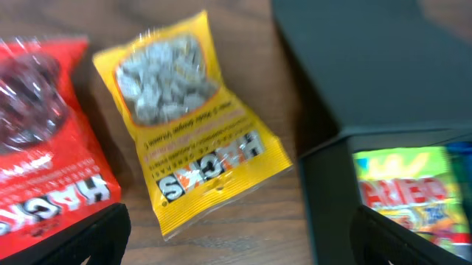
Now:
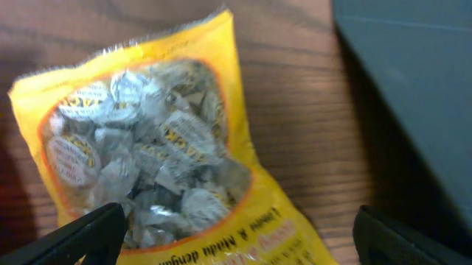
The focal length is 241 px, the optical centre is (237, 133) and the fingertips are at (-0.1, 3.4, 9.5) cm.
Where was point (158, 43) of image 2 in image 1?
[168, 31]
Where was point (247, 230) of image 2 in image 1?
[217, 109]
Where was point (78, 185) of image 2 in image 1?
[133, 98]
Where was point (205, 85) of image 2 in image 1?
[194, 48]
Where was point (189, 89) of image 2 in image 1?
[186, 51]
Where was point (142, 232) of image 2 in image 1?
[165, 114]
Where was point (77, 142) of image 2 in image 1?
[130, 78]
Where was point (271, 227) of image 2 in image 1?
[228, 109]
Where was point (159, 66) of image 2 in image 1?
[169, 41]
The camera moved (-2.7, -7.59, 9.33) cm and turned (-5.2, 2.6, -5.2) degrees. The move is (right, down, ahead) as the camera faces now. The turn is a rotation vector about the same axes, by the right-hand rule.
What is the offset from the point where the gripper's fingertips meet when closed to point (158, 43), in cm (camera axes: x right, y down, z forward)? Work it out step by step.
Same point in image 1: (168, 31)
Lens distortion: small
With the camera's turn undone = (168, 31) rotated by (5.2, -2.6, 5.2) degrees = (164, -4)
Shift in y = -4 − 43 = -47 px
Pixels from centre = -4 − 133 = -137 px
Depth = (focal length × move down − pixels from centre × move ahead) / shift = (241 × (-7.59) − (-137) × 9.33) / (-47) = (-1829.19 − (-1278.21)) / (-47) = -550.98 / (-47) = 11.7 cm
Right of the camera = (x − centre x) × depth / focal length = (158 − 237) × 11.7 / 241 = -3.8 cm
Down from the camera = (y − centre y) × depth / focal length = (43 − 133) × 11.7 / 241 = -4.4 cm
Offset = (right, down, depth) − fingertips = (-3.8, -4.4, 11.7) − (-0.1, 3.4, 9.5) = (-3.7, -7.8, 2.2) cm
Between the fingers? no
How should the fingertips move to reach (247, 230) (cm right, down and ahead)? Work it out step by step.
Same point in image 1: (217, 109)
Lens distortion: small
With the camera's turn undone = (217, 109) rotated by (5.2, -2.6, 5.2) degrees = (209, 84)
Shift in y = 84 − 230 = -146 px
Pixels from centre = 84 − 133 = -49 px
Depth = (focal length × move down − pixels from centre × move ahead) / shift = (241 × (-7.59) − (-49) × 9.33) / (-146) = (-1829.19 − (-457.17)) / (-146) = -1372.02 / (-146) = 9.4 cm
Right of the camera = (x − centre x) × depth / focal length = (247 − 237) × 9.4 / 241 = 0.4 cm
Down from the camera = (y − centre y) × depth / focal length = (230 − 133) × 9.4 / 241 = 3.8 cm
Offset = (right, down, depth) − fingertips = (0.4, 3.8, 9.4) − (-0.1, 3.4, 9.5) = (0.5, 0.4, -0.1) cm
Between the fingers? yes
